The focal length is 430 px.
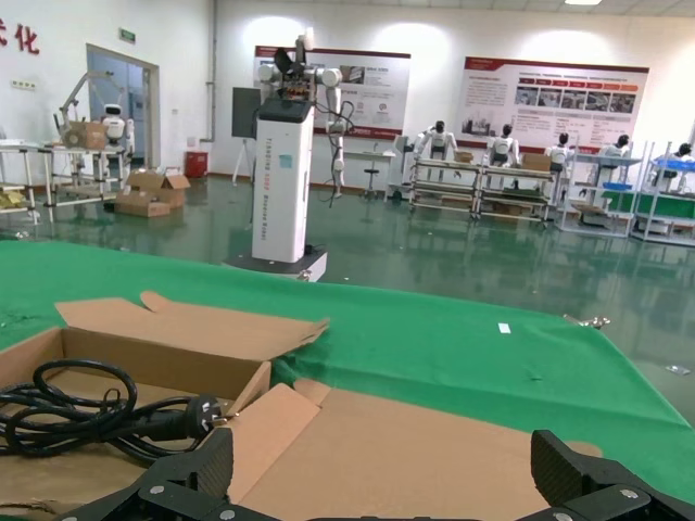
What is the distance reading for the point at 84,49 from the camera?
16.320ft

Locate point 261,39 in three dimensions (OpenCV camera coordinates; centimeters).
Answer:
(-133.5, -336.8, 636.1)

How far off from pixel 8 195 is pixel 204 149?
3380 mm

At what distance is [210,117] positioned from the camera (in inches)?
270.85

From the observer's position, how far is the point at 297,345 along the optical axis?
1.666 feet

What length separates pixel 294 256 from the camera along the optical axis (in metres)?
2.641

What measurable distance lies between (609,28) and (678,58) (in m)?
0.969

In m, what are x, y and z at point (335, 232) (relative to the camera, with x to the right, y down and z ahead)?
(-0.156, -0.320, 4.508)

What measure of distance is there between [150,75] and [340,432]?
264.54 inches

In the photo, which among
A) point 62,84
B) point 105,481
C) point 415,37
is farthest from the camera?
point 415,37

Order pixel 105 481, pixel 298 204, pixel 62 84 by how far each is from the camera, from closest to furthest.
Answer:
pixel 105 481 < pixel 298 204 < pixel 62 84

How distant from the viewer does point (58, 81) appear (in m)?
4.730

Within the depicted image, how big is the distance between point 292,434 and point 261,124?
2286mm

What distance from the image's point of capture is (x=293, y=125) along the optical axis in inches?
94.21

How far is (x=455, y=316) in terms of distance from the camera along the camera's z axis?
0.731m

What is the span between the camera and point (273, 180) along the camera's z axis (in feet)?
8.129

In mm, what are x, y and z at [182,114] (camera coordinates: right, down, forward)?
(-2526, -2252, 6405)

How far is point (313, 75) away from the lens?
8.265 ft

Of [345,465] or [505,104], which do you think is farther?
[505,104]

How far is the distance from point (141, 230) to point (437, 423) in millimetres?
4164

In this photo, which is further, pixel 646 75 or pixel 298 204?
pixel 646 75

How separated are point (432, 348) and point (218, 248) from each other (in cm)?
338.5

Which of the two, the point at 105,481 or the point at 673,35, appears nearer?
the point at 105,481
